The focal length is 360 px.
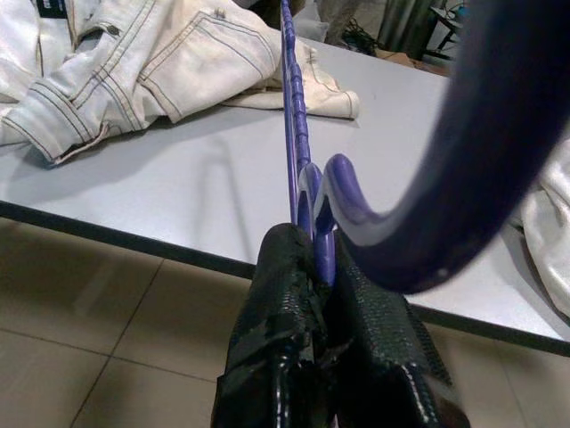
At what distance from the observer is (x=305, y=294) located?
2.65 inches

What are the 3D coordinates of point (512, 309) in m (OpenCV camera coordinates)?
(0.164, 0.072, 0.258)

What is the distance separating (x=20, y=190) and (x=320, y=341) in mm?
257

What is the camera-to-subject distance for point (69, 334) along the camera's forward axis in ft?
2.773

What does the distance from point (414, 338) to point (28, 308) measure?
104.6 centimetres

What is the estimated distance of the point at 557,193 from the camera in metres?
0.309

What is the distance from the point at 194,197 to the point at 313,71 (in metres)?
0.342

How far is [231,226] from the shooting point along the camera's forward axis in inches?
10.42

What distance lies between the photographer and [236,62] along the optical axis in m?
0.359

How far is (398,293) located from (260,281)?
26 mm

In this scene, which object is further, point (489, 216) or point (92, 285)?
point (92, 285)

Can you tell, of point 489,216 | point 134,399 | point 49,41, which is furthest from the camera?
point 134,399

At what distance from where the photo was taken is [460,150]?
0.064 m

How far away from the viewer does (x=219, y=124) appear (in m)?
0.371

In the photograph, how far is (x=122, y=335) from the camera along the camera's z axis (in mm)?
867

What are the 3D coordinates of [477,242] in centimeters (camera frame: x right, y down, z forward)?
(3.5, 0.6, 6.5)

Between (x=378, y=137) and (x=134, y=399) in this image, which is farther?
(x=134, y=399)

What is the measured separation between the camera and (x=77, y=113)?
24.8 cm

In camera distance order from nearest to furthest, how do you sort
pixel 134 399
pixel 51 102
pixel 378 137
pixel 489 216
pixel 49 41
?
pixel 489 216
pixel 51 102
pixel 49 41
pixel 378 137
pixel 134 399

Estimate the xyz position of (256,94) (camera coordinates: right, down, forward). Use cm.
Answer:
(-3.4, -13.5, 42.0)

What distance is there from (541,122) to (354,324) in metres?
0.047

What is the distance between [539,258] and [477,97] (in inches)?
11.29
